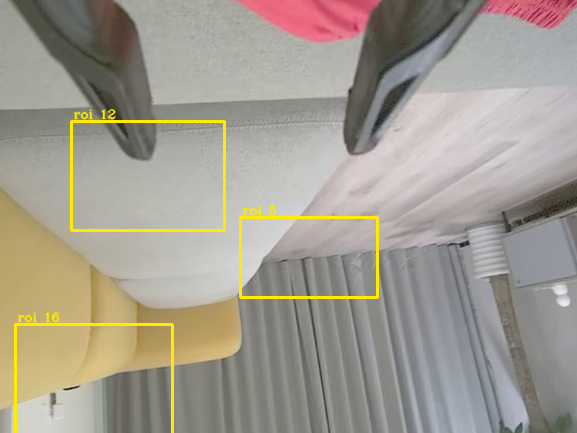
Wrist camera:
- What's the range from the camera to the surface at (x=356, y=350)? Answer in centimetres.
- about 383 cm
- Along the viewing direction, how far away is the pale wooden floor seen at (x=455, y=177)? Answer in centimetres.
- about 221 cm
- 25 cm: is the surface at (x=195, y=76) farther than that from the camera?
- yes
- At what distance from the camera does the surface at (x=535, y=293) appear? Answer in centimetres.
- about 337 cm
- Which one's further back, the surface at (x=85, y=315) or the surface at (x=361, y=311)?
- the surface at (x=361, y=311)
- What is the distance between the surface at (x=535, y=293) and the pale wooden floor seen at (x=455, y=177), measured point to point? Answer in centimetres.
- about 165 cm
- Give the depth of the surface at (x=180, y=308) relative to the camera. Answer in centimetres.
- about 279 cm
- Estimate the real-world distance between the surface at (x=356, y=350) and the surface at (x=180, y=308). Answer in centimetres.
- about 164 cm
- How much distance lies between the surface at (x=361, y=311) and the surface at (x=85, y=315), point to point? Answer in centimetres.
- about 278 cm
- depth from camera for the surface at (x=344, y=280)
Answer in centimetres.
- about 395 cm
